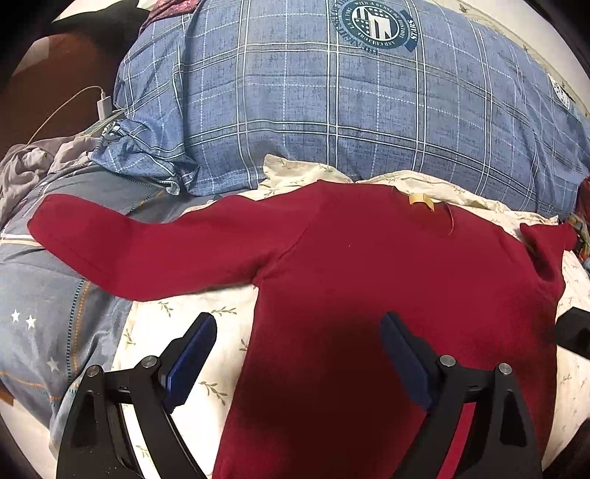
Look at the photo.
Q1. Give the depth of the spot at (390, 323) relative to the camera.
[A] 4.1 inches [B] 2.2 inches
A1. A

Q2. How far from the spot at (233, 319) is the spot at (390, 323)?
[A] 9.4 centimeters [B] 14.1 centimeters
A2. B

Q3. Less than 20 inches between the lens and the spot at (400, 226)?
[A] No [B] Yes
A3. B

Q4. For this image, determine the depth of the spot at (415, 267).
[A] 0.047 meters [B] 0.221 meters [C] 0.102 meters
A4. B

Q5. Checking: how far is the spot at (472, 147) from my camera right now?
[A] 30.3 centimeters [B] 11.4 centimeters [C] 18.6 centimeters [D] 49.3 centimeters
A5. A

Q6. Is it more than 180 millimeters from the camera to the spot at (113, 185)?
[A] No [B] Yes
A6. B

